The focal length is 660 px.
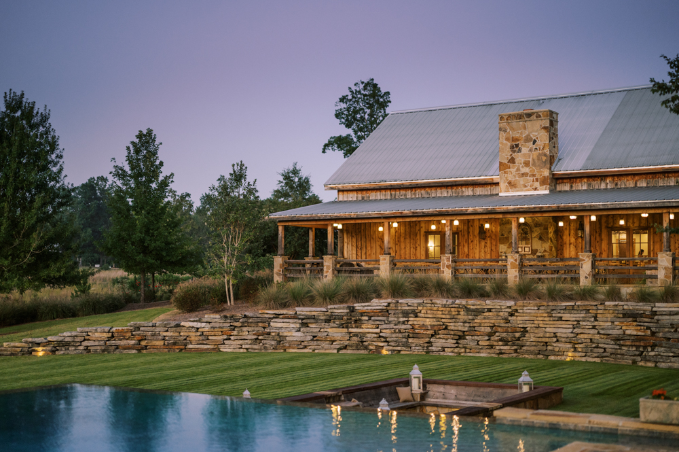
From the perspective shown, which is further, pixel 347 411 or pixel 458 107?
pixel 458 107

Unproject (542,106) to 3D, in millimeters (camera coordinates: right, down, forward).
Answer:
(7894, -4639, 25484)

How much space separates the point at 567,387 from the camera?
11391 mm

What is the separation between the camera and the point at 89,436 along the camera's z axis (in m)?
8.12

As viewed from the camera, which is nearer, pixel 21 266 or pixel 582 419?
pixel 582 419

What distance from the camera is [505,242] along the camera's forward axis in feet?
72.9

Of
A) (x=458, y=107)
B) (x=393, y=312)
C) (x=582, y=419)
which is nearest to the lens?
(x=582, y=419)

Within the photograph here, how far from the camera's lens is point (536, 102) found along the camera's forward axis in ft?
84.6

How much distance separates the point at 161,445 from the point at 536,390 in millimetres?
5645

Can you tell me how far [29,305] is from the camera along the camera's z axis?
23422 mm

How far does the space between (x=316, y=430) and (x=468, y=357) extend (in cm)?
776

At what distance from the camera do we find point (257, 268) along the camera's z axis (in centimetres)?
2955

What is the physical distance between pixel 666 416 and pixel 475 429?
2.13 metres

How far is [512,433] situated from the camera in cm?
766

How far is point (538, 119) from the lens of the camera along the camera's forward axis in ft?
69.6

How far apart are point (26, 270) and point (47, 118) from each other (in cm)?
557

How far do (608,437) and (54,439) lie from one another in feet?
21.3

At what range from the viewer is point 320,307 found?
17.1 meters

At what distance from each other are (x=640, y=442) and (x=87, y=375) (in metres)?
10.3

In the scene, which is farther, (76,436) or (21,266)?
(21,266)

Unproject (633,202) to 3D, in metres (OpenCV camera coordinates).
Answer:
(7.75, -0.63, 17.30)

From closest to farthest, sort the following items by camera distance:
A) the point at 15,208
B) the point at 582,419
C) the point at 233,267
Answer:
the point at 582,419 < the point at 233,267 < the point at 15,208

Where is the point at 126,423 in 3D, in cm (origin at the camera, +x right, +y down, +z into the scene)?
(-283, 262, 873)
